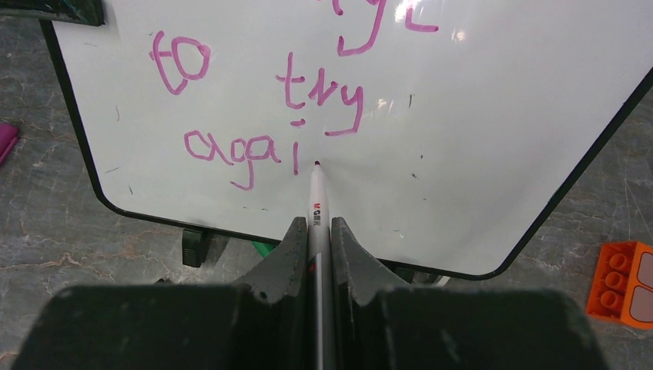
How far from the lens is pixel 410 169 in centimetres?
19.4

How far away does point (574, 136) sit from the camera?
0.174 m

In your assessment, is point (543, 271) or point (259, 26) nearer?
point (259, 26)

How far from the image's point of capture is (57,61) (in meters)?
0.177

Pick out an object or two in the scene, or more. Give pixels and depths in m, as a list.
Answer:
- whiteboard (477, 116): 0.172 m
- silver marker (317, 204): 0.153 m

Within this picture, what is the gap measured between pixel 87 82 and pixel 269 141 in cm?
10.6

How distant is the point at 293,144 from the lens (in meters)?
0.193

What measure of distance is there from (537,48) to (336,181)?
0.121 metres

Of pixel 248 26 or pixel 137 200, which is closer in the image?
pixel 248 26

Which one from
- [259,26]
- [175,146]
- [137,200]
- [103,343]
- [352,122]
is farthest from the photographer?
[137,200]

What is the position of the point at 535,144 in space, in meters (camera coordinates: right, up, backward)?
(0.114, 0.023, -0.179)

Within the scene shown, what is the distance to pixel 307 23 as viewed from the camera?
0.155 meters

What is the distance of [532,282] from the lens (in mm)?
271

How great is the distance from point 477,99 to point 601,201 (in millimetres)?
218

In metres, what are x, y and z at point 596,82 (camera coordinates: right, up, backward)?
(0.130, 0.050, -0.158)

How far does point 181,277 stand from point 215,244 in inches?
1.35

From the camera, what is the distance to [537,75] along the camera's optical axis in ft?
0.520

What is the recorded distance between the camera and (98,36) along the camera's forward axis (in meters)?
0.168
